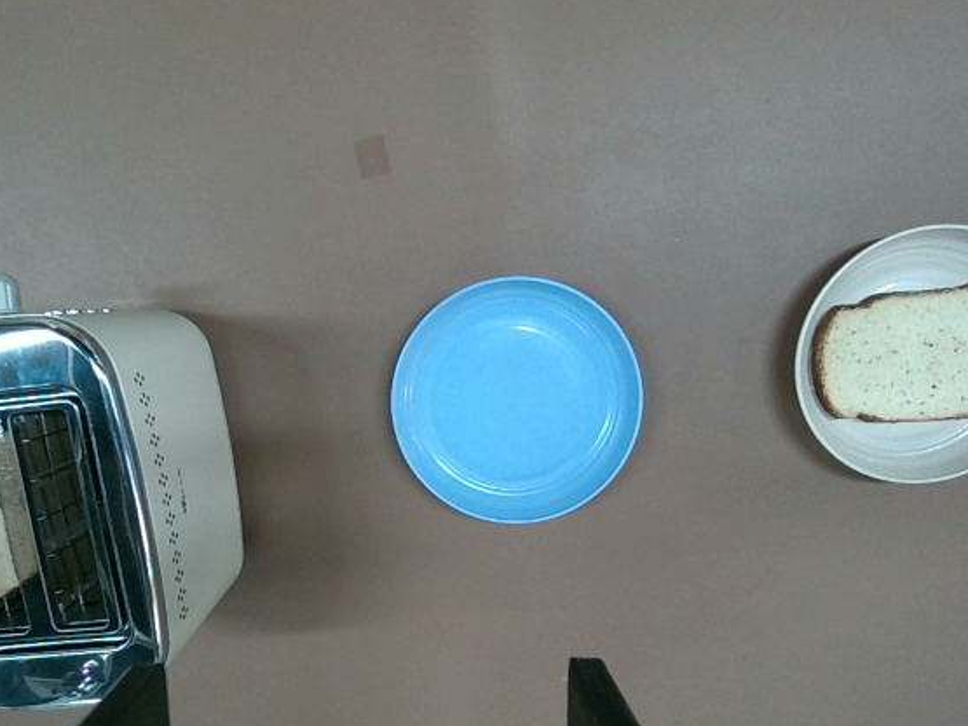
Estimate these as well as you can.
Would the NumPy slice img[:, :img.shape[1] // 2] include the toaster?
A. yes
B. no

A

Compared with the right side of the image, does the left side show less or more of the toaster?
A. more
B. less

A

